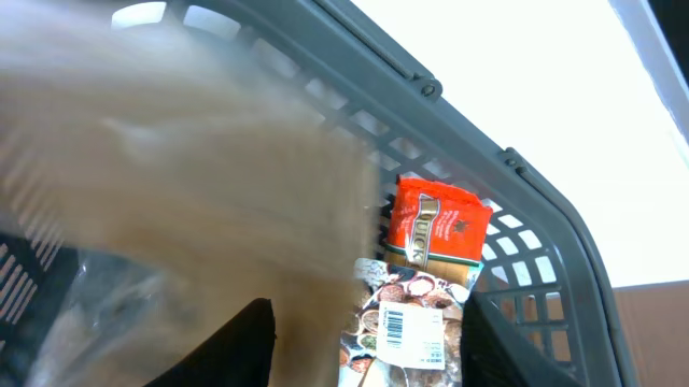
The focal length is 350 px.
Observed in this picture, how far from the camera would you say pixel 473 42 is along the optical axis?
30.3 cm

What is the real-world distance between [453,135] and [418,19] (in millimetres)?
122

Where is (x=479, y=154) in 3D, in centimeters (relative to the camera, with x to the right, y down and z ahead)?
(9.6, -2.9, 25.3)

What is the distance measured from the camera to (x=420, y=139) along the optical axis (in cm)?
24.3

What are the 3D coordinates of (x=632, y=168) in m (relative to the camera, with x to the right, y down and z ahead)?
(0.336, -0.030, 0.407)

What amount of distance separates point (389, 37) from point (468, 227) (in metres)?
0.16

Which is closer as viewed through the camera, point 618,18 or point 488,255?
point 618,18

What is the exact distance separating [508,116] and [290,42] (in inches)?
10.67

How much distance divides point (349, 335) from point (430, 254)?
8.6 cm

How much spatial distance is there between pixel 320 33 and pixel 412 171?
13.1 centimetres

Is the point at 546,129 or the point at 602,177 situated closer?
the point at 546,129

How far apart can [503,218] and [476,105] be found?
12.1 cm

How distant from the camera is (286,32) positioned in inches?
7.23

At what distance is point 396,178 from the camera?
28.6 centimetres

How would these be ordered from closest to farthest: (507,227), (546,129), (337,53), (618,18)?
1. (337,53)
2. (618,18)
3. (507,227)
4. (546,129)

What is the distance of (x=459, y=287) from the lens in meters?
0.26

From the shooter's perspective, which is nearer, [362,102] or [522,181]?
[362,102]

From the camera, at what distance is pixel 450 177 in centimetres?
27.6

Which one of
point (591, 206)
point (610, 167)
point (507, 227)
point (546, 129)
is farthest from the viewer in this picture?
point (591, 206)

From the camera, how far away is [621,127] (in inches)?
14.11

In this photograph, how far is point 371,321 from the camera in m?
0.24

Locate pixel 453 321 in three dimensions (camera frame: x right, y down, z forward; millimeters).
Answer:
(76, 92, 249)

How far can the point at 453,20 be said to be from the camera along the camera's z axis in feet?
0.95
